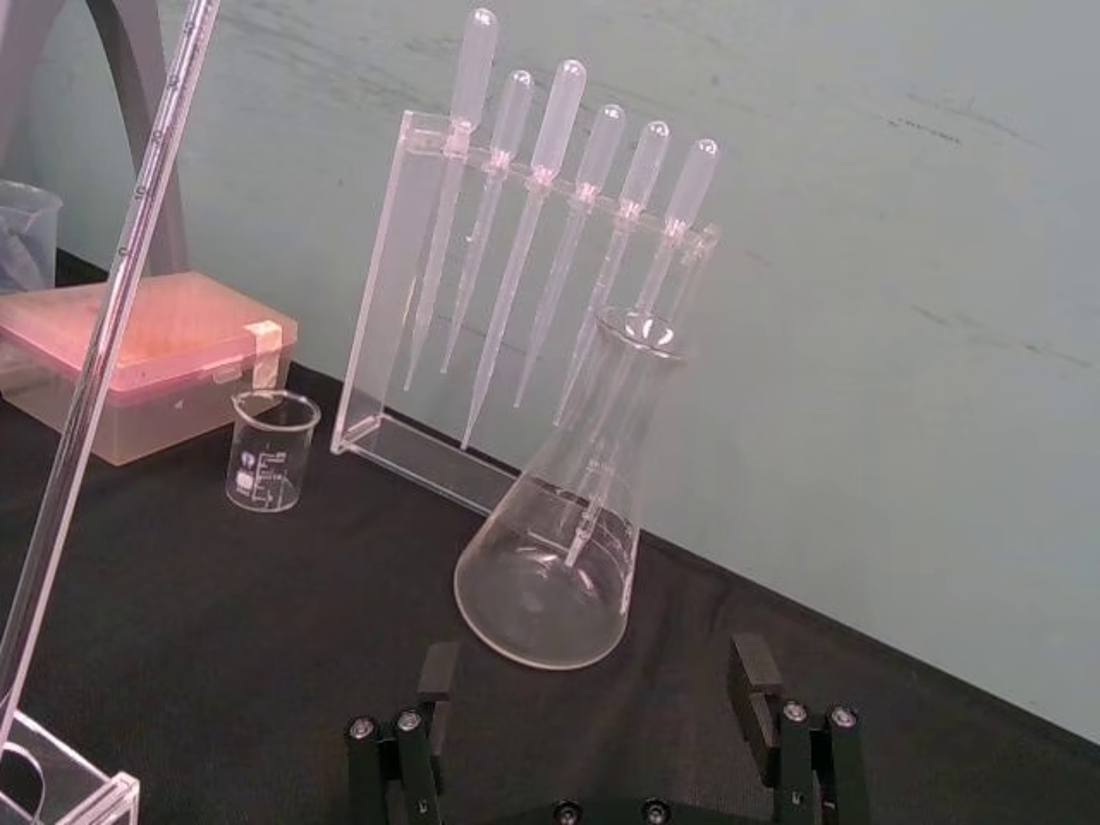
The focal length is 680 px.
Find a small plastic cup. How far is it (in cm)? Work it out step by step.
Position in the image: (277, 420)
Opposite edges: (268, 510), (278, 390)
Span in the image = √((278 - 268)² + (510 - 390)²) = 120 px
Actual span ≈ 6.0 cm
Distance = focal length · actual span / span in the image = 680 · 6.0 / 120 = 34.0 cm
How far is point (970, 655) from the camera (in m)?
0.64
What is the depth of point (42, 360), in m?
0.32
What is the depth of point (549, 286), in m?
0.34
